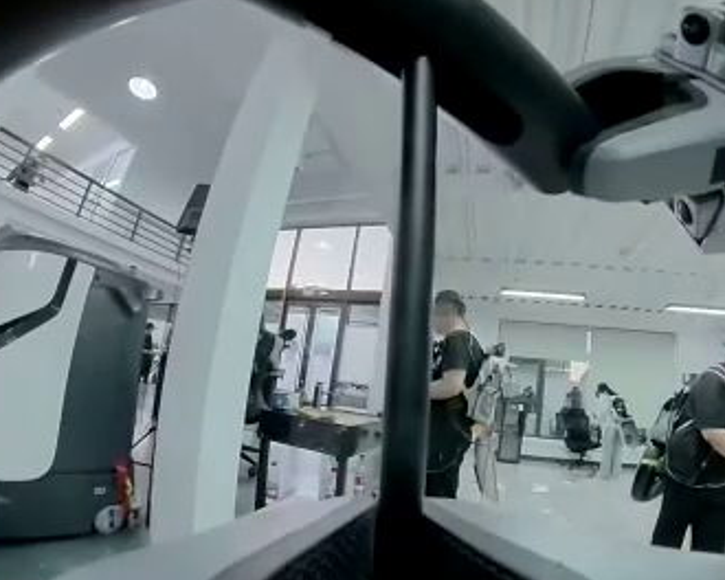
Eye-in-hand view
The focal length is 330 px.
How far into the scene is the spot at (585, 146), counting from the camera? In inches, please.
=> The camera is 4.4 inches from the spot at (585, 146).
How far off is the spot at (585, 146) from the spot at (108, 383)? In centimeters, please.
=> Looks like 148.1 centimeters.
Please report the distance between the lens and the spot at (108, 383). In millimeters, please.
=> It's roughly 1075 millimeters from the lens.
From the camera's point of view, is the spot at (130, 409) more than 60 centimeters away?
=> yes
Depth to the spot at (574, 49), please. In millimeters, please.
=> Estimated at 1456 millimeters.
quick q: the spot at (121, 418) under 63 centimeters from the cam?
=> no
